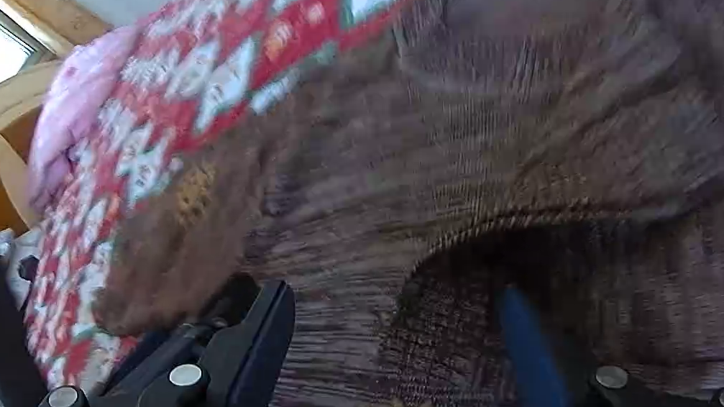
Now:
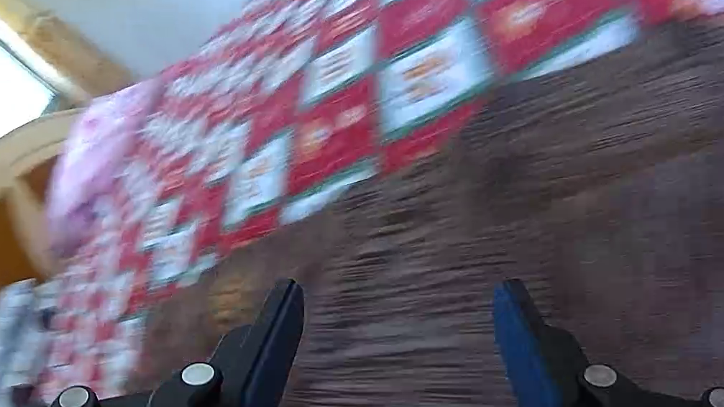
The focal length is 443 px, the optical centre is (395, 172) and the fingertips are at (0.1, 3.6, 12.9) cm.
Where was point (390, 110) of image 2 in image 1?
[349, 2]
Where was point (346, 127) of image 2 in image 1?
[307, 23]
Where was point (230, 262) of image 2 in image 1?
[194, 162]
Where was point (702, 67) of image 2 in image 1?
out of view
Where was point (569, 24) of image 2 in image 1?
out of view
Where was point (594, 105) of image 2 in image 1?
out of view
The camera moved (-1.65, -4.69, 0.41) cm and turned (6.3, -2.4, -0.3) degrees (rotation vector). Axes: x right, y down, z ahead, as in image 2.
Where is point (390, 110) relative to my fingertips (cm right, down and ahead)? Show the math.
Same point in image 1: (349, 2)
Lens distortion: too large to triangulate
Depth by eye: about 32.4 cm
Right of the camera = (x - centre x) * depth / focal length = (390 - 395) * 32.4 / 443 = -0.4 cm
Down from the camera = (y - centre y) * depth / focal length = (110 - 172) * 32.4 / 443 = -4.5 cm
Offset = (right, down, depth) - fingertips = (-0.4, -4.5, 32.4) - (0.1, 3.6, 12.9) = (-0.5, -8.1, 19.5) cm
If I closed now, would that point be between the fingertips? no
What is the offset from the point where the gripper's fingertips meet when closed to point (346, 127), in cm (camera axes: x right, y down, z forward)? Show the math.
Same point in image 1: (307, 23)
Lens distortion: too large to triangulate
Depth by eye: about 35.0 cm
Right of the camera = (x - centre x) * depth / focal length = (346 - 395) * 35.0 / 443 = -3.9 cm
Down from the camera = (y - centre y) * depth / focal length = (127 - 172) * 35.0 / 443 = -3.6 cm
Offset = (right, down, depth) - fingertips = (-3.9, -3.6, 35.0) - (0.1, 3.6, 12.9) = (-4.0, -7.2, 22.1) cm
If I closed now, would that point be between the fingertips? no
